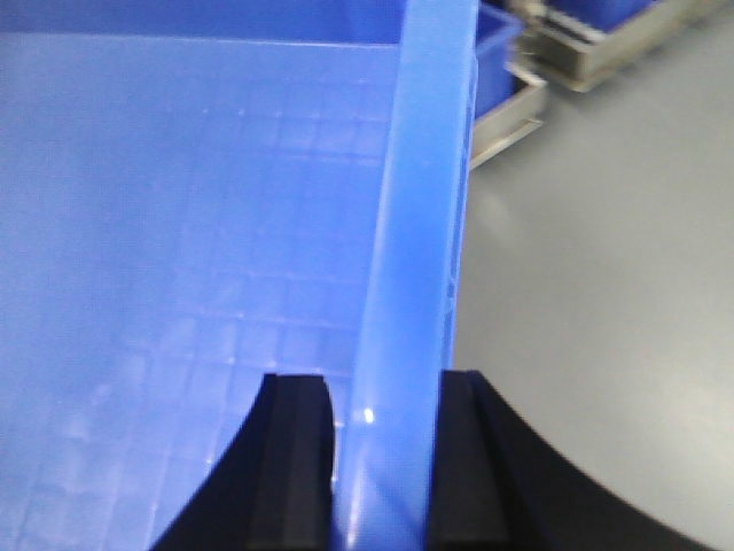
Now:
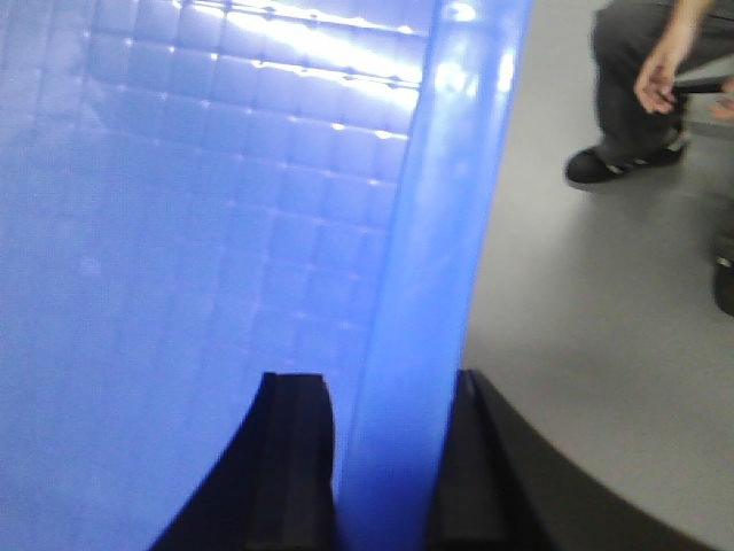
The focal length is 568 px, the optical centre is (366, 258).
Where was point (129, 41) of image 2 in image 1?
out of view
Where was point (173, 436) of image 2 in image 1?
[155, 404]
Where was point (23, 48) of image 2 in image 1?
out of view
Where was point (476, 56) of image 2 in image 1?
moved
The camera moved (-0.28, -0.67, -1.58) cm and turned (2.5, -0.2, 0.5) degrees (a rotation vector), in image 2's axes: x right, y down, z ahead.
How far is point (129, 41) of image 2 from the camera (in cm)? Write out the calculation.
Match in image 1: out of view, so can't triangulate
Estimated depth ~ 27.1 cm
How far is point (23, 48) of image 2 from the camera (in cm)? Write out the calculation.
Match in image 1: out of view, so can't triangulate
Estimated depth ~ 28.8 cm
